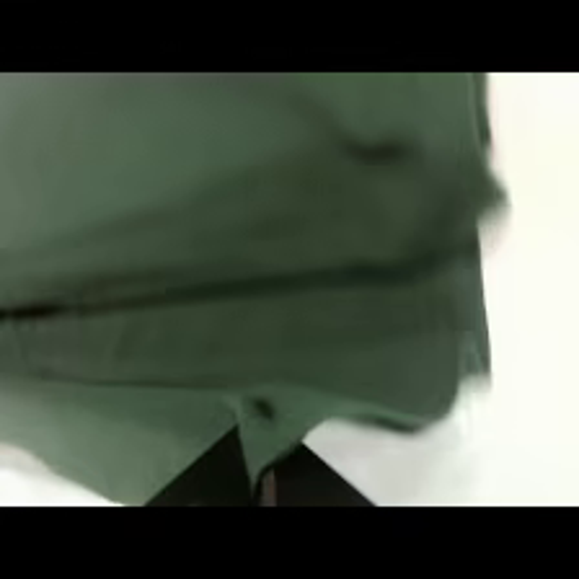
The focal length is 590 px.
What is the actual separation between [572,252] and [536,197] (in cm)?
2.1

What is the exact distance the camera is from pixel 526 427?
22.0 cm

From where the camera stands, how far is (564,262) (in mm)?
198

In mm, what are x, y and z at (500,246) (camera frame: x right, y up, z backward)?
(88, 27, -210)

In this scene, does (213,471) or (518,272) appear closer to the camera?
(213,471)

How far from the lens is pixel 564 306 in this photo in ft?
0.659

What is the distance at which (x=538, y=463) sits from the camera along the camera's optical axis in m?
0.220

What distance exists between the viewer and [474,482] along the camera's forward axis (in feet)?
0.778

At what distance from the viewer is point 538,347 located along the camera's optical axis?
20.9 centimetres

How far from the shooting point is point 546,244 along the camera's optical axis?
0.657 feet

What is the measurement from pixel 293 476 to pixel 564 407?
118 millimetres

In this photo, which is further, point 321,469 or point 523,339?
point 523,339

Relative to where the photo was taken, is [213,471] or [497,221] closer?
[213,471]

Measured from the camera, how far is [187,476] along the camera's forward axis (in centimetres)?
14.6

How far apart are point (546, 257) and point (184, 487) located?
14.4 centimetres

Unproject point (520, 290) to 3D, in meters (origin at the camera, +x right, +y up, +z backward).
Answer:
(0.095, 0.011, -0.209)

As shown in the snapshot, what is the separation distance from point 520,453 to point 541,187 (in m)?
0.098

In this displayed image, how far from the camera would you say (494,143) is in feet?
0.665

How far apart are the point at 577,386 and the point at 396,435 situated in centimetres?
7.6

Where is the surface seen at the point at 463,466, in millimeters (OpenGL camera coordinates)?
(86, -58, -239)

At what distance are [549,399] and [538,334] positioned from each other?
0.079 feet
